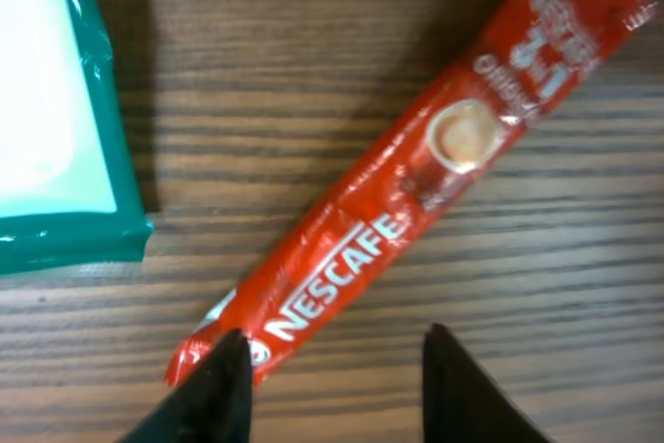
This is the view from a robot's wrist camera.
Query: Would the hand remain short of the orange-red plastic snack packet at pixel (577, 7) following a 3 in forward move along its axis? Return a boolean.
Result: false
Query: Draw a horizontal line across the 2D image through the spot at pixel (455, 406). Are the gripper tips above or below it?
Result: above
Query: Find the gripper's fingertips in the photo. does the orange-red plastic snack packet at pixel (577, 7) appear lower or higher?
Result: higher
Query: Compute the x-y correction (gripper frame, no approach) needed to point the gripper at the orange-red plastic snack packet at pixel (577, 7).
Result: right: 2.0 in, up: 2.6 in
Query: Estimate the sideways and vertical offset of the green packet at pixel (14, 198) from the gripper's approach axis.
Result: left: 2.7 in, up: 1.1 in
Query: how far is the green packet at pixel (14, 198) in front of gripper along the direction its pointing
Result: 0.6 in
